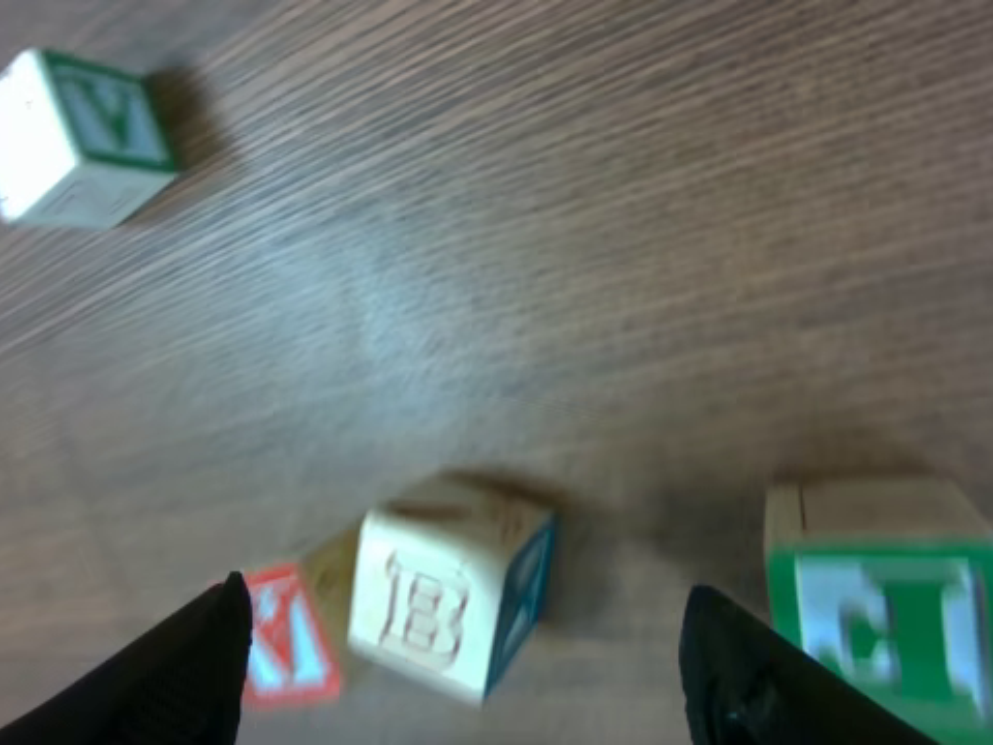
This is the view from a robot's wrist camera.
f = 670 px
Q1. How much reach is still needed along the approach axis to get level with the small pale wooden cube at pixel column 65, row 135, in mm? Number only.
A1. 86

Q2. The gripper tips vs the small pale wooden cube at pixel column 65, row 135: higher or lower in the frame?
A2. Lower

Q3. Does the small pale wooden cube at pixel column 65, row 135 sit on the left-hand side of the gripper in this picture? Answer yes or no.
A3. Yes

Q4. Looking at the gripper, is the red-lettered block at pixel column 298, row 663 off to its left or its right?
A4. left

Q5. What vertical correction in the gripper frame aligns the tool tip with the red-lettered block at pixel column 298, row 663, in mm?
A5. 43 down

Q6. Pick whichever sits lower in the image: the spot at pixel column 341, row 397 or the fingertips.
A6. The fingertips

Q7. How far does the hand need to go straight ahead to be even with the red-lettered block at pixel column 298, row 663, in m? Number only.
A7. 0.03

